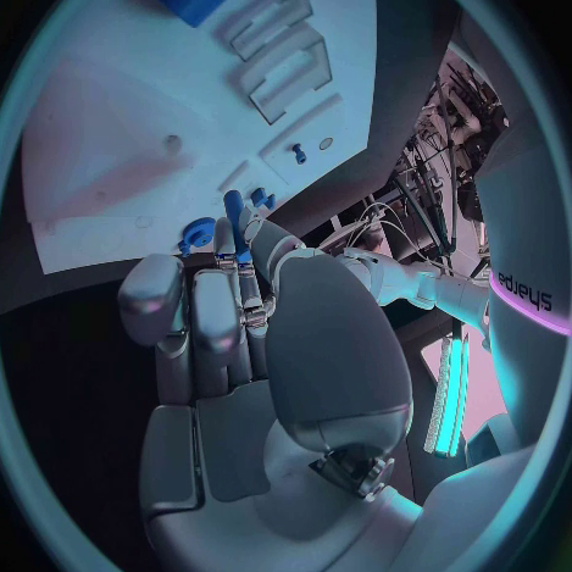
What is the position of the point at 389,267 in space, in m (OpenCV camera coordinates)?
(0.250, -0.034, 0.352)

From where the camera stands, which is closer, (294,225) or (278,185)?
(278,185)

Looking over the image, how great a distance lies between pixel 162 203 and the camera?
0.505ft

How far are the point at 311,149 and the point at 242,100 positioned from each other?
0.127 meters

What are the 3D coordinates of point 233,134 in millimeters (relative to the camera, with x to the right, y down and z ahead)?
(-51, -121, 132)

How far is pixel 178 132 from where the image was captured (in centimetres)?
9.6

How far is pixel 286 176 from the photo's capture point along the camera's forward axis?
0.786 ft

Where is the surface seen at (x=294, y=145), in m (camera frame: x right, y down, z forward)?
(0.012, -0.143, 0.180)

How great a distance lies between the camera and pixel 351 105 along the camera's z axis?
15.0 centimetres

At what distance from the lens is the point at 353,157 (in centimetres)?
28.2

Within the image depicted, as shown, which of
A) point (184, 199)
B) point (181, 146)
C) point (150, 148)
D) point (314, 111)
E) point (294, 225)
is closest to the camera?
point (150, 148)

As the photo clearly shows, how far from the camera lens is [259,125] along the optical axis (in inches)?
5.37

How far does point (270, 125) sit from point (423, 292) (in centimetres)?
51.3

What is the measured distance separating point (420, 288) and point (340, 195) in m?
0.330

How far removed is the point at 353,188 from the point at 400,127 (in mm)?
231

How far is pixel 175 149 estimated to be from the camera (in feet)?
0.354

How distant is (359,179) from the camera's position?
41.1 cm

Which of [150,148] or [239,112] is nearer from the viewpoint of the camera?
[150,148]

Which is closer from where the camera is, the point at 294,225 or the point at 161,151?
the point at 161,151

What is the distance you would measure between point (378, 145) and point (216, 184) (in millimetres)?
331

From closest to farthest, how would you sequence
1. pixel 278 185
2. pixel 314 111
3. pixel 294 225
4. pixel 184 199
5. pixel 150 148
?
pixel 150 148 → pixel 314 111 → pixel 184 199 → pixel 278 185 → pixel 294 225

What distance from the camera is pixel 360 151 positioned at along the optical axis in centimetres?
27.0

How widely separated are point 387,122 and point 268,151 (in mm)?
226
